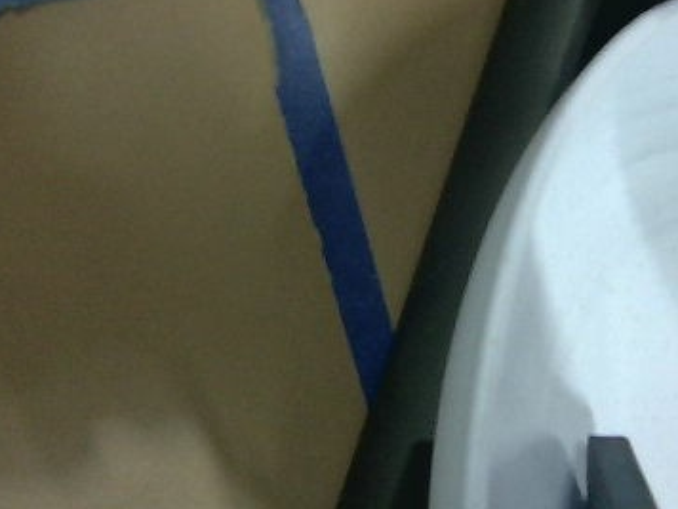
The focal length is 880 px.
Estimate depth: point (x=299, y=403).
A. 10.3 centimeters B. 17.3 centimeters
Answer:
B. 17.3 centimeters
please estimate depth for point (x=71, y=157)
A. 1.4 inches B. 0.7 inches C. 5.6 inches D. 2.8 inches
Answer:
C. 5.6 inches
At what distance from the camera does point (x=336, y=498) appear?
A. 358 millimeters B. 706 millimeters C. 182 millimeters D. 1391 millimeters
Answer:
C. 182 millimeters
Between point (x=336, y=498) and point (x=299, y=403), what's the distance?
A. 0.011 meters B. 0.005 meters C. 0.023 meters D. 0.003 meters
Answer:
C. 0.023 meters
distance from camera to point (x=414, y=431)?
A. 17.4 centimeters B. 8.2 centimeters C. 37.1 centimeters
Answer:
A. 17.4 centimeters
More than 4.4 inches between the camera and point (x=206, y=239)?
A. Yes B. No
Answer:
A. Yes
